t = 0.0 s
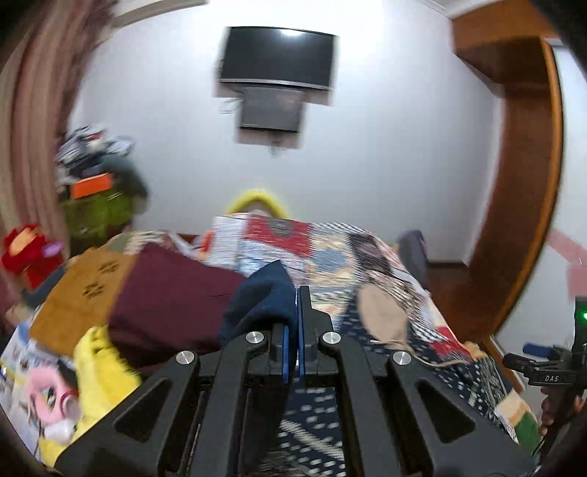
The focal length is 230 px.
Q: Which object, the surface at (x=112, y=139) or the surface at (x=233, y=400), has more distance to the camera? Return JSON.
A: {"answer": "surface at (x=112, y=139)"}
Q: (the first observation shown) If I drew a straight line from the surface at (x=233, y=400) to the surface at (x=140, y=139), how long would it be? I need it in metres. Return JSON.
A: {"answer_m": 1.79}
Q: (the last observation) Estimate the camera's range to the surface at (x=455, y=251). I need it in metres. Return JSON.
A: {"answer_m": 1.85}
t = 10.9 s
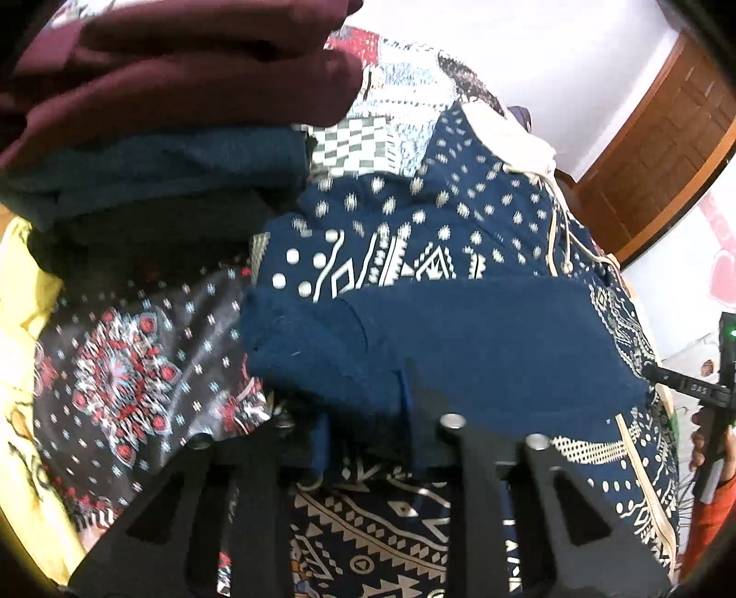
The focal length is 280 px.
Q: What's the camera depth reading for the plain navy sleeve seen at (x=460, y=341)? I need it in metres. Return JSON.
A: {"answer_m": 0.15}
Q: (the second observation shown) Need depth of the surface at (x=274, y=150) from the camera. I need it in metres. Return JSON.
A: {"answer_m": 0.15}
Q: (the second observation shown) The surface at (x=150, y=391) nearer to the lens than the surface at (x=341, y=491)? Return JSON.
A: {"answer": false}
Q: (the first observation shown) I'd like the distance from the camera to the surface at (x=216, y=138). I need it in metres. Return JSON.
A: {"answer_m": 1.32}
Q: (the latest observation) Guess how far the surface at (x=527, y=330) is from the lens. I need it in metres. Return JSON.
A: {"answer_m": 0.17}
